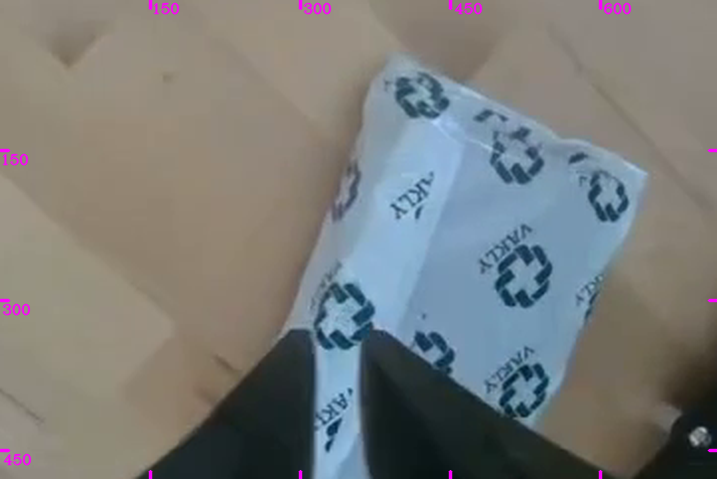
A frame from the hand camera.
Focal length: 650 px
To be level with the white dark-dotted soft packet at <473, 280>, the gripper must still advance 4 in.
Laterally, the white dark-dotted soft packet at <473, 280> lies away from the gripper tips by 2 in right.
